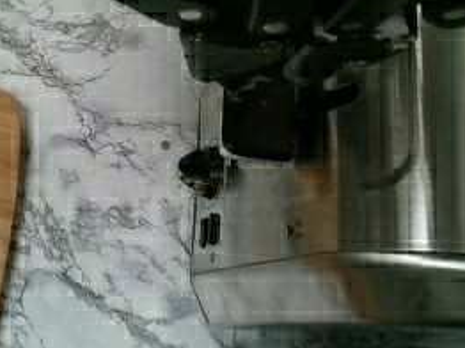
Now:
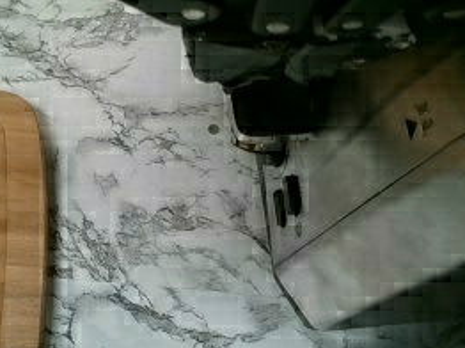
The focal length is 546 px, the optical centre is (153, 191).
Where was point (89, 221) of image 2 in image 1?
[50, 208]
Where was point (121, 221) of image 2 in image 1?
[77, 212]
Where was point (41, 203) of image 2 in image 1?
[14, 192]
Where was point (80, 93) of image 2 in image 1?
[58, 93]
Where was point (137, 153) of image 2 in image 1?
[99, 156]
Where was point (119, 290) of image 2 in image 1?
[66, 270]
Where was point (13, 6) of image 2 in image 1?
[10, 0]
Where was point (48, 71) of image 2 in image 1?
[33, 68]
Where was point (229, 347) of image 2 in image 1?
[146, 327]
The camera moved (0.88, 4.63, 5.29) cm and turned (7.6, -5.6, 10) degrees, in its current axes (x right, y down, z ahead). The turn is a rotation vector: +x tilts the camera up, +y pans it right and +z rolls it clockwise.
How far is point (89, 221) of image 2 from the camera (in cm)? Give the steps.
Same point in image 1: (50, 208)
Lens distortion: small
Corrected for the turn = (50, 208) rotated by (-7.6, 5.6, -10) degrees = (114, 293)
Disparity in y = 293 - 221 = 72 px
Pixels from centre = 293 - 191 = 102 px
Depth = (focal length * move down - pixels from centre * move ahead) / disparity = (546 * 4.63 - 102 * 5.29) / 72 = (2527.98 - 539.58) / 72 = 1988.4 / 72 = 27.6 cm
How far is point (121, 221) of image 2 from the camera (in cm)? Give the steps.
Same point in image 1: (77, 212)
Lens distortion: small
Corrected for the turn = (77, 212) rotated by (-7.6, 5.6, -10) degrees = (141, 293)
Disparity in y = 293 - 221 = 72 px
Pixels from centre = 293 - 191 = 102 px
Depth = (focal length * move down - pixels from centre * move ahead) / disparity = (546 * 4.63 - 102 * 5.29) / 72 = (2527.98 - 539.58) / 72 = 1988.4 / 72 = 27.6 cm
